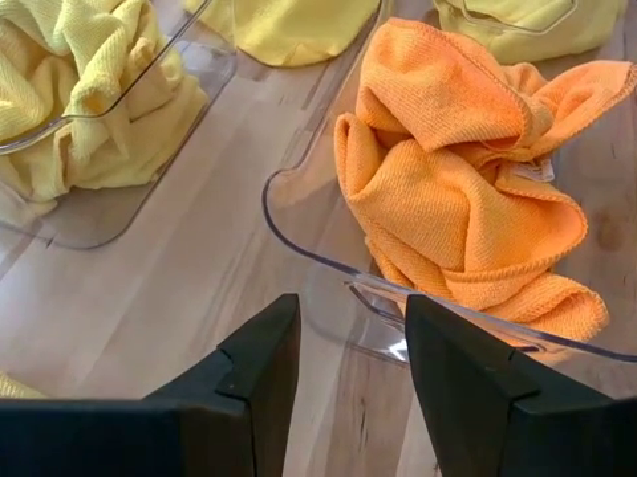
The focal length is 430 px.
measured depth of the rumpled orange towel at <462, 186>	9 inches
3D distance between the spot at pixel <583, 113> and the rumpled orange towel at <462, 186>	4 inches
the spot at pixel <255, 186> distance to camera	13 inches
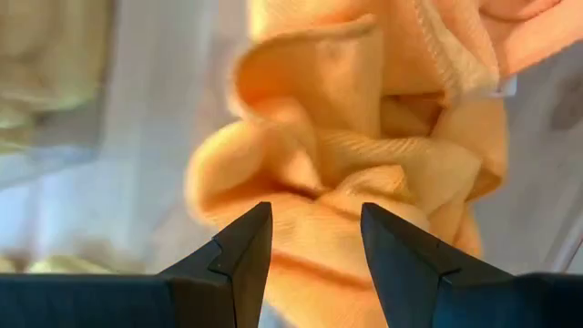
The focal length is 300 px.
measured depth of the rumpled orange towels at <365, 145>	5 inches
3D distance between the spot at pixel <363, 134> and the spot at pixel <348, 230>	2 inches
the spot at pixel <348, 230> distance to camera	5 inches
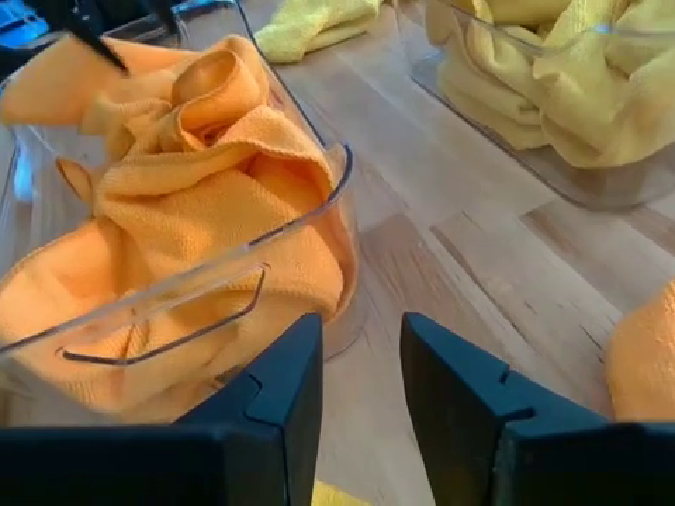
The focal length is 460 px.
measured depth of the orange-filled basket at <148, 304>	6 inches
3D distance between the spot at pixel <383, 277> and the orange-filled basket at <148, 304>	6 inches
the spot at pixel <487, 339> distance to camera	9 inches
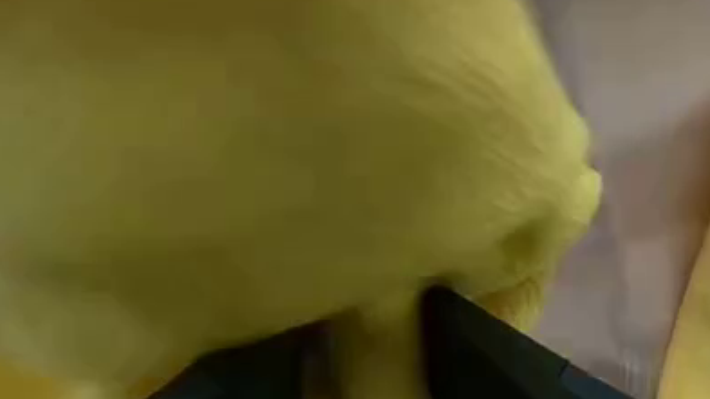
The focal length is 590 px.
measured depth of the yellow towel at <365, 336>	4 inches
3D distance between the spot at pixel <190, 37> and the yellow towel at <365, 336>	2 inches
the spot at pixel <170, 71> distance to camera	3 inches
